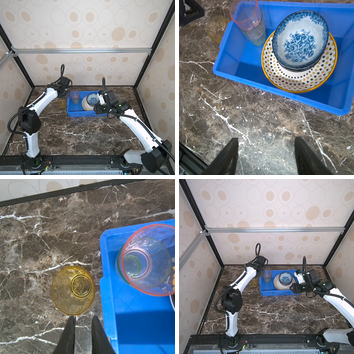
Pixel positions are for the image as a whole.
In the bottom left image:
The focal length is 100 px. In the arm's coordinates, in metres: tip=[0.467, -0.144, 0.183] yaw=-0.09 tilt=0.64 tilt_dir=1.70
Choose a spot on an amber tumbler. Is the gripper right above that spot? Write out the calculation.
Amber tumbler: pixel (73, 290)
Going straight down, the gripper lands at: (92, 297)
Offset right in the image ≈ -0.052 m
Offset up in the image ≈ 0.018 m
Image right, in the arm's axes = (cos(yaw), sin(yaw)) = (cos(-0.09), sin(-0.09)) = (0.996, -0.090)
Image up, in the arm's axes = (-sin(yaw), cos(yaw)) = (0.090, 0.996)
Move = offset right · image right + offset up · image up = -0.052 · (0.996, -0.090) + 0.018 · (0.090, 0.996) = (-0.050, 0.023) m
Target = tip + move = (0.467, -0.144) + (-0.050, 0.023) = (0.417, -0.121) m
Distance to move = √((-0.050)² + 0.023²) = 0.055 m
Lined up (within 0.02 m)? 0.055 ≥ 0.02, so no
